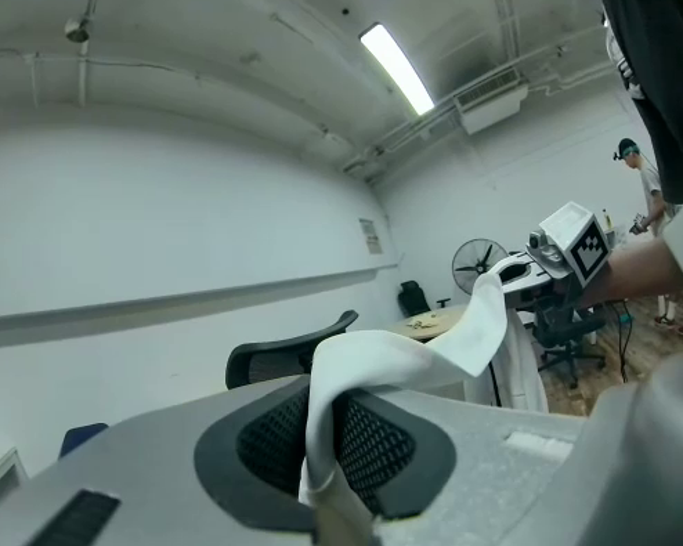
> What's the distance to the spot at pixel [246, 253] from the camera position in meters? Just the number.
1.50
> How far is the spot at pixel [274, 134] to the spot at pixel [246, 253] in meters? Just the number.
1.47
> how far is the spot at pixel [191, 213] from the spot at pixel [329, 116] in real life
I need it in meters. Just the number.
2.06
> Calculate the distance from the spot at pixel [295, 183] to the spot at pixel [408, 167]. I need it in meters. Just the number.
2.16
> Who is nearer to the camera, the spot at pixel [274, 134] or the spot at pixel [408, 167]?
spot at pixel [274, 134]
